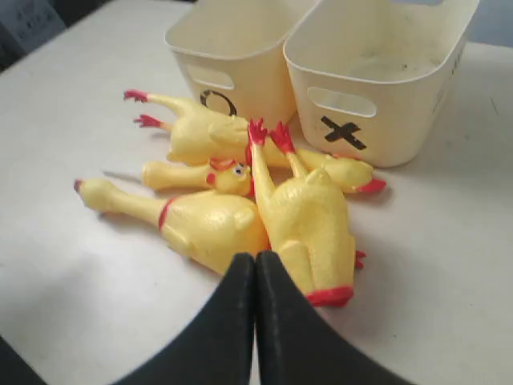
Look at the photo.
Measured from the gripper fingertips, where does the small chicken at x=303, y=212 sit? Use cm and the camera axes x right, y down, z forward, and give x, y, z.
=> (4.6, 0.2, 24.7)
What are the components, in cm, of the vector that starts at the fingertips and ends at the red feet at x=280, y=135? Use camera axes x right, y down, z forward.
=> (3.3, -8.1, 36.5)
